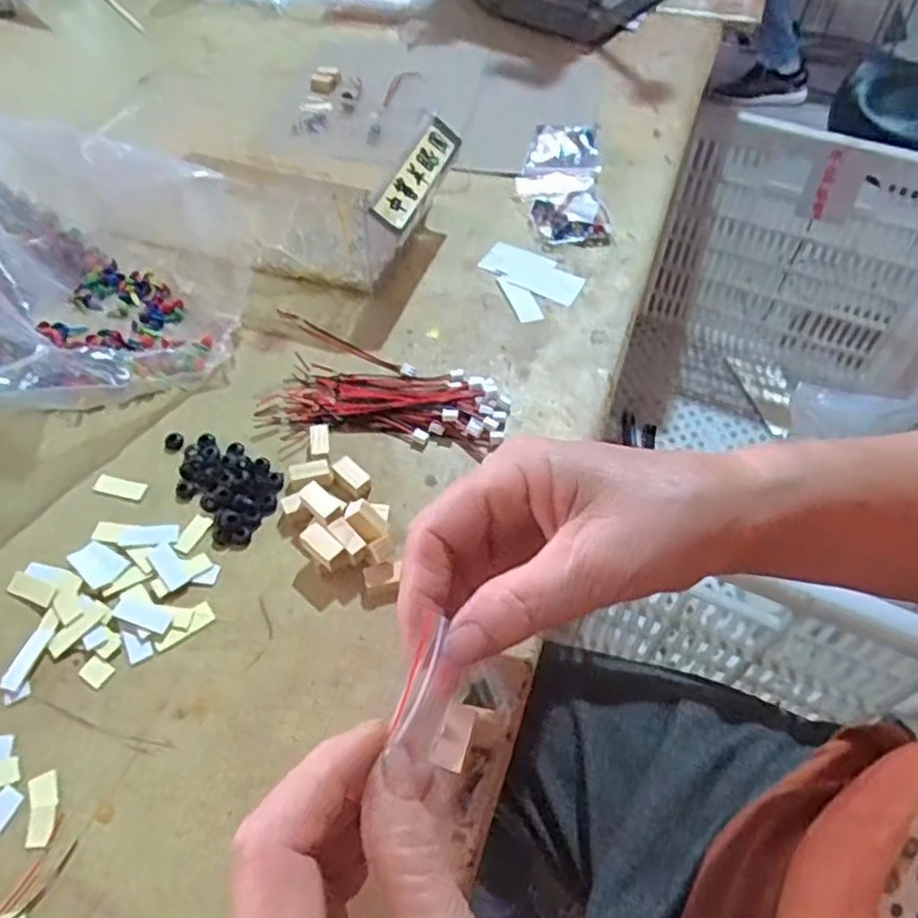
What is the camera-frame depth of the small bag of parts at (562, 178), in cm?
53.5
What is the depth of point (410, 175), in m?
0.45
